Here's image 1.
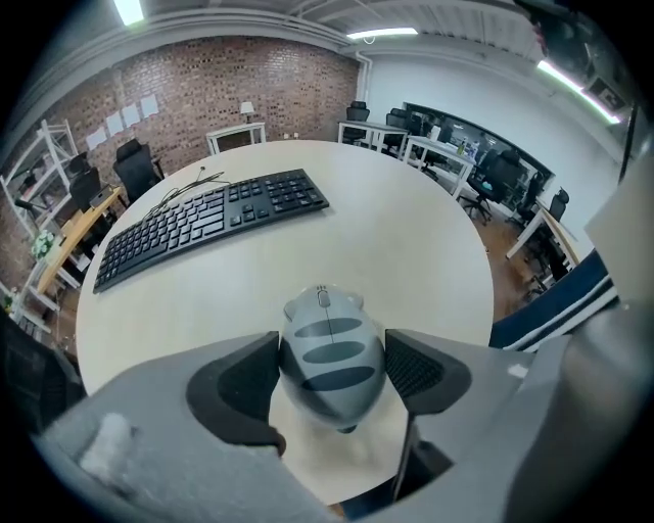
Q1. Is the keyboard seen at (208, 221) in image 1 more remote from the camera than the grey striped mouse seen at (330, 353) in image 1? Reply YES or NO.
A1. YES.

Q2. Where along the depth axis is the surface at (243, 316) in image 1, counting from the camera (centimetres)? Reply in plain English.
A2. The range from the camera to the surface at (243, 316) in image 1 is 12.7 cm.

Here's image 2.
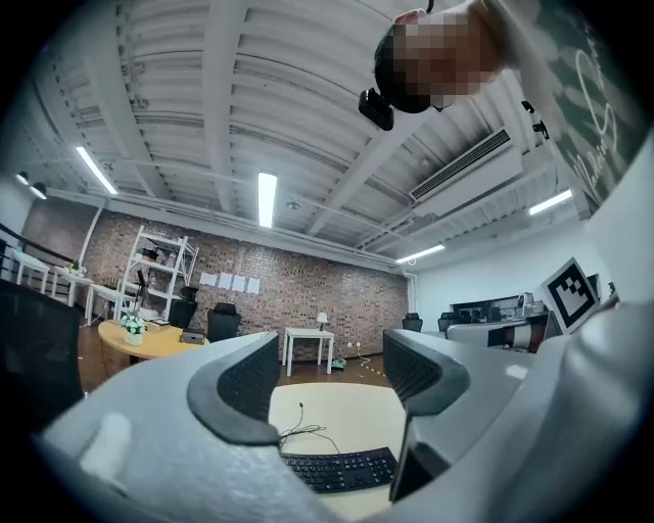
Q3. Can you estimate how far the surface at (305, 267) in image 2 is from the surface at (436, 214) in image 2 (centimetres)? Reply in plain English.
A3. The vector from the surface at (436, 214) in image 2 to the surface at (305, 267) in image 2 has a length of 268.6 cm.

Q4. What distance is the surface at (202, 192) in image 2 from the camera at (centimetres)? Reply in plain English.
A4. The surface at (202, 192) in image 2 appears at a camera distance of 230.2 cm.

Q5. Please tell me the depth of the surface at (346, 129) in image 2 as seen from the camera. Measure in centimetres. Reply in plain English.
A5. Looking through the camera, the surface at (346, 129) in image 2 is about 135.1 cm away.

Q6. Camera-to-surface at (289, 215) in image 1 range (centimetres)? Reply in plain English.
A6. Measured from the camera, the surface at (289, 215) in image 1 is 20.7 cm away.

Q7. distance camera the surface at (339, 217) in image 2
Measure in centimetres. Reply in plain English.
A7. The surface at (339, 217) in image 2 sits 287.7 cm from the camera.

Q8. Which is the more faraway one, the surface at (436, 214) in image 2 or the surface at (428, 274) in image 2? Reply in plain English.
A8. Of the surface at (436, 214) in image 2 and the surface at (428, 274) in image 2, the more remote from the camera is the surface at (428, 274) in image 2.

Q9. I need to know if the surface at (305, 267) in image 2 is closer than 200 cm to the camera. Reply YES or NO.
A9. NO.

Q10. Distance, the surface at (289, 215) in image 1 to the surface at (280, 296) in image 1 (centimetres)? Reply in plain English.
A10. The real-world distance between the surface at (289, 215) in image 1 and the surface at (280, 296) in image 1 is approximately 11.7 cm.

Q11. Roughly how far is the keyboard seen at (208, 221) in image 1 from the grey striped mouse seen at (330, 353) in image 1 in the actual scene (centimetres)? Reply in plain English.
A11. distance from the keyboard seen at (208, 221) in image 1 to the grey striped mouse seen at (330, 353) in image 1 is roughly 23.8 cm

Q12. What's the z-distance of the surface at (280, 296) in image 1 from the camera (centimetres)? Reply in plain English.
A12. From the lens, the surface at (280, 296) in image 1 is about 14.3 cm away.

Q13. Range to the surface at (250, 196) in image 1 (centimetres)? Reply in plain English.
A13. The estimated depth of the surface at (250, 196) in image 1 from the camera is 22.8 cm.

